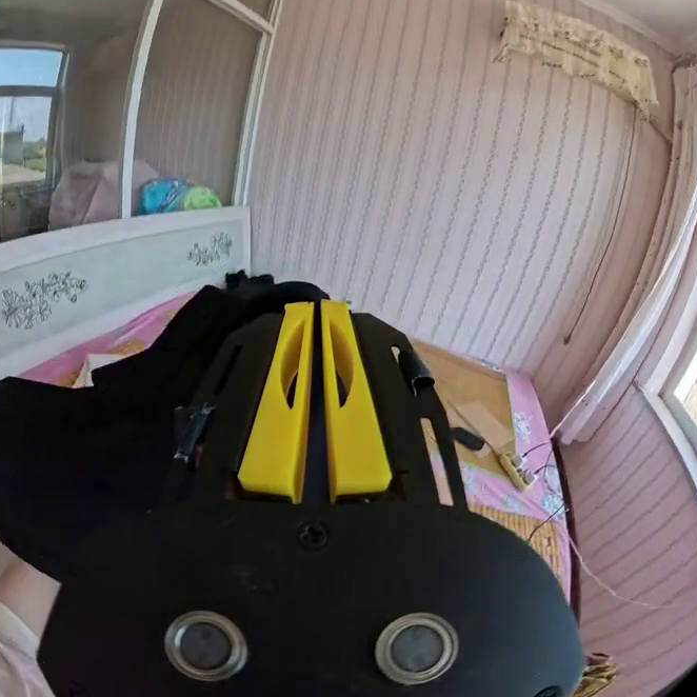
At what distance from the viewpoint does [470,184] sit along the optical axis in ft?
4.882

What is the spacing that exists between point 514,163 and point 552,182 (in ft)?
0.835

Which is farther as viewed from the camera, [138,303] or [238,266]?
[238,266]

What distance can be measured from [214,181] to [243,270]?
0.709 meters

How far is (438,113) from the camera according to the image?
52.46 inches

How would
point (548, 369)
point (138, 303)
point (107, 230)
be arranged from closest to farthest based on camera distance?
point (107, 230)
point (138, 303)
point (548, 369)

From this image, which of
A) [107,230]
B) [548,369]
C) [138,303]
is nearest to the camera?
[107,230]

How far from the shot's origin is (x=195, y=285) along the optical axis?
1.613 m

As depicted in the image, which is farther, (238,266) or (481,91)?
(238,266)

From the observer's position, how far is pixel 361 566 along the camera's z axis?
0.047 meters

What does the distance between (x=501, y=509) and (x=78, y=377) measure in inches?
70.57

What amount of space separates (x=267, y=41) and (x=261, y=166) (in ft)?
3.116

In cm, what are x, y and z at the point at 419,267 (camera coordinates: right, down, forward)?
(46.7, -50.8, 183.7)

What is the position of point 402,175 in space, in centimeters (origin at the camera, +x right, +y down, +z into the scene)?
(35.4, -103.1, 158.1)

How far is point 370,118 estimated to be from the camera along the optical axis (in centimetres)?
145.1

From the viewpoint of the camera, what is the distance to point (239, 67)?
131.4cm

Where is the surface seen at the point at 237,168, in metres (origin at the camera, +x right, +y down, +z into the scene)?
(-0.776, -1.262, 1.737)

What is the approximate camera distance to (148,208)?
1.408 meters

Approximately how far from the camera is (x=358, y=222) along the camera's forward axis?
1812 mm

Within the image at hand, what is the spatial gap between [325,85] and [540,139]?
136.8cm

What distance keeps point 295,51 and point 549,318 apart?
8.041 ft

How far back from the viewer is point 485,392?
66.60 inches

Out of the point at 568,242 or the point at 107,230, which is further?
the point at 568,242
